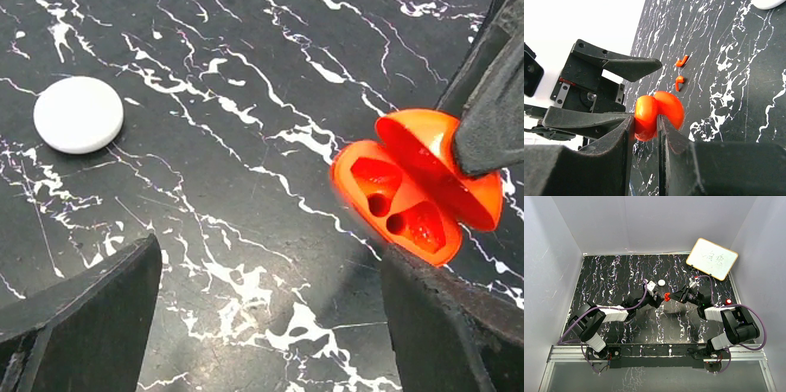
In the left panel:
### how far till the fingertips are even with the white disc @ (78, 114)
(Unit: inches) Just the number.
5.0

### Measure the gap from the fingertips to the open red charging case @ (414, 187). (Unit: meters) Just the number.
0.051

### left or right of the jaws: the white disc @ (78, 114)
left

